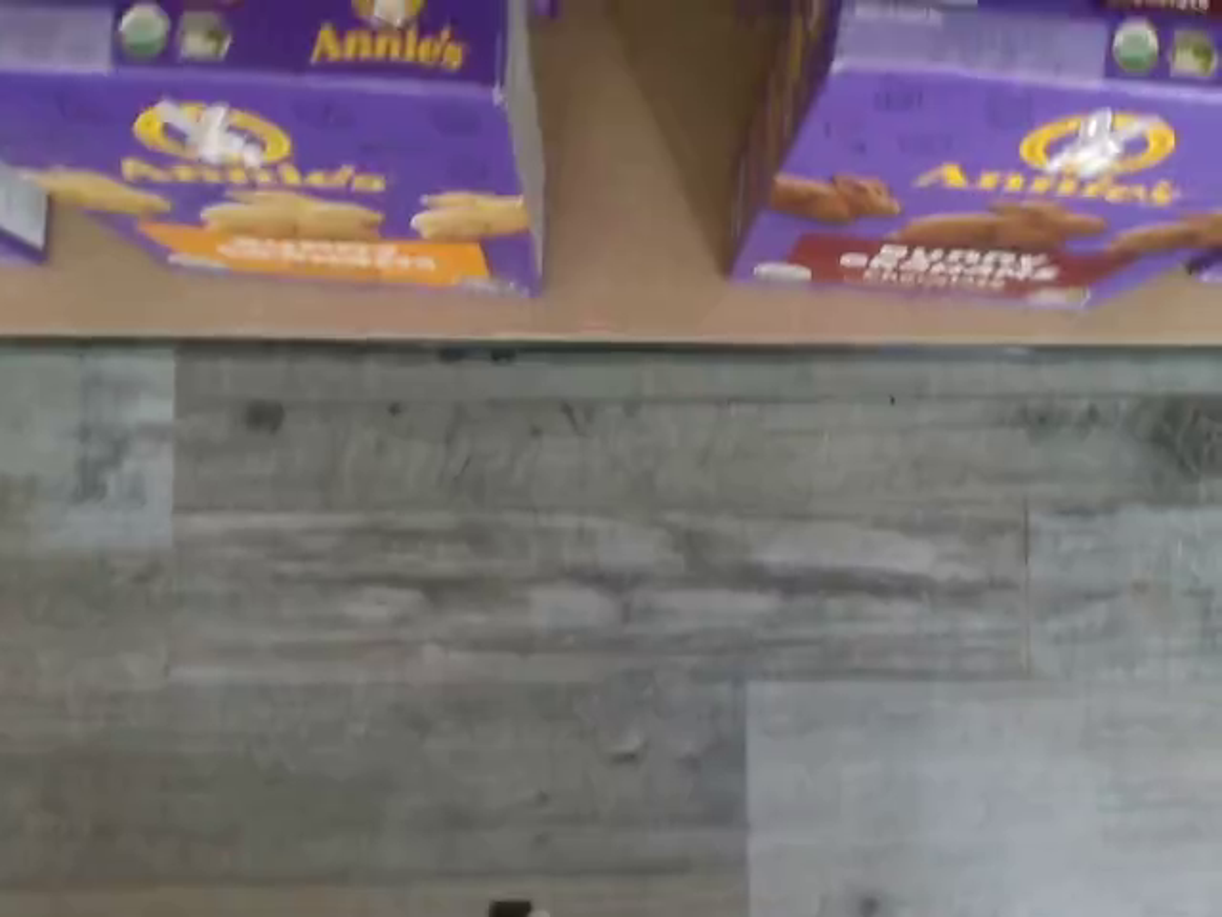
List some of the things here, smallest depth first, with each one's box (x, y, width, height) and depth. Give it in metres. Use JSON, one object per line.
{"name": "purple cracker box", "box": [0, 0, 544, 292], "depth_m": 0.271}
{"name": "purple cracker box", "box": [733, 0, 489, 308], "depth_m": 0.282}
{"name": "purple cracker box", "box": [0, 162, 50, 104], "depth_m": 0.415}

